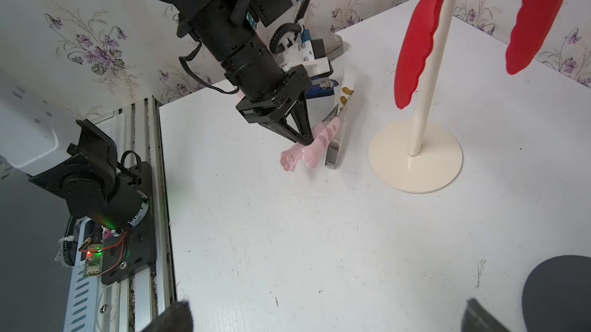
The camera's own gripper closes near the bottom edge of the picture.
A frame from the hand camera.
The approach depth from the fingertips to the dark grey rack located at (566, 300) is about 13.2 cm.
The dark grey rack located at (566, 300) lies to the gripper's right.
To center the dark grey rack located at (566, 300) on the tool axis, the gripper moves 25.5 cm to the right and 15.7 cm down.
